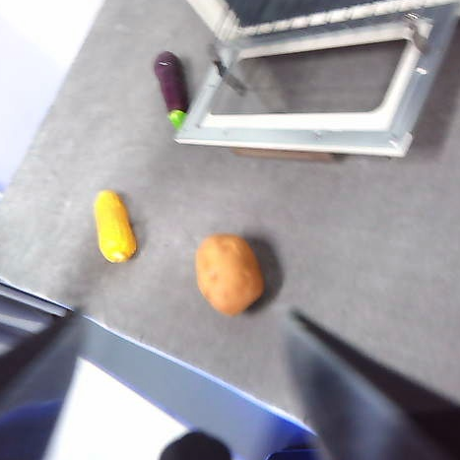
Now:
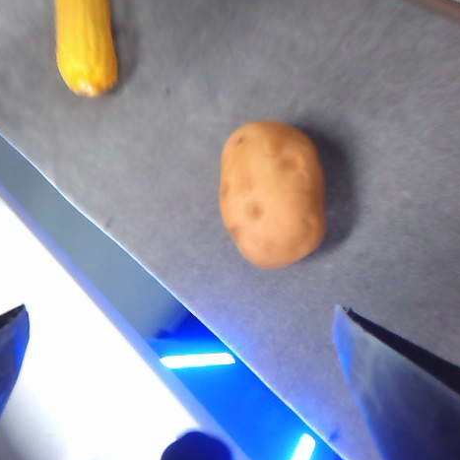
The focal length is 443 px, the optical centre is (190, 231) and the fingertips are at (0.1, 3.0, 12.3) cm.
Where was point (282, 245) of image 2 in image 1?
[234, 292]
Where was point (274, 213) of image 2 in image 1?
[224, 274]
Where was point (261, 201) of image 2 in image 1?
[216, 270]
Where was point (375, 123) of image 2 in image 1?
[278, 222]
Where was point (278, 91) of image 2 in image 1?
[226, 224]
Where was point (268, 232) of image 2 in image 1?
[224, 286]
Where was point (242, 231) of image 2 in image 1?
[211, 291]
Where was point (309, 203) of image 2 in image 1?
[243, 264]
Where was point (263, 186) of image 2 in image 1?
[216, 262]
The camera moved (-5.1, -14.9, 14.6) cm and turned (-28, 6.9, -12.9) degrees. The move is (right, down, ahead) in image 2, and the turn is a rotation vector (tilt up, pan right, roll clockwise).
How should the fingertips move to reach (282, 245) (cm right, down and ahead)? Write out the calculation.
Same point in image 1: (234, 292)
Lens distortion: small
Corrected for the turn = (234, 292) rotated by (28, -6.9, 12.9) degrees = (191, 73)
Parallax in y = 73 - 245 = -172 px
Pixels from centre = 73 - 231 = -158 px
Depth = (focal length * move down - pixels from centre * move ahead) / parallax = (443 * (-14.9) - (-158) * 14.6) / (-172) = (-6600.7 - (-2306.8)) / (-172) = -4293.9 / (-172) = 25.0 cm
Right of the camera = (x - centre x) * depth / focal length = (282 - 190) * 25.0 / 443 = 5.2 cm
Down from the camera = (y - centre y) * depth / focal length = (245 - 231) * 25.0 / 443 = 0.8 cm
Offset = (right, down, depth) - fingertips = (5.2, 0.8, 25.0) - (0.1, 3.0, 12.3) = (5.1, -2.2, 12.7) cm
If I closed now, would that point be between the fingertips? no
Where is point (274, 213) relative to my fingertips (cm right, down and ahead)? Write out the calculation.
Same point in image 1: (224, 274)
Lens distortion: small
Corrected for the turn = (224, 274) rotated by (28, -6.9, 12.9) degrees = (185, 51)
Parallax in y = 51 - 213 = -162 px
Pixels from centre = 51 - 231 = -180 px
Depth = (focal length * move down - pixels from centre * move ahead) / parallax = (443 * (-14.9) - (-180) * 14.6) / (-162) = (-6600.7 - (-2628)) / (-162) = -3972.7 / (-162) = 24.5 cm
Right of the camera = (x - centre x) * depth / focal length = (274 - 190) * 24.5 / 443 = 4.6 cm
Down from the camera = (y - centre y) * depth / focal length = (213 - 231) * 24.5 / 443 = -1.0 cm
Offset = (right, down, depth) - fingertips = (4.6, -1.0, 24.5) - (0.1, 3.0, 12.3) = (4.5, -4.0, 12.2) cm
If I closed now, would that point be between the fingertips? no
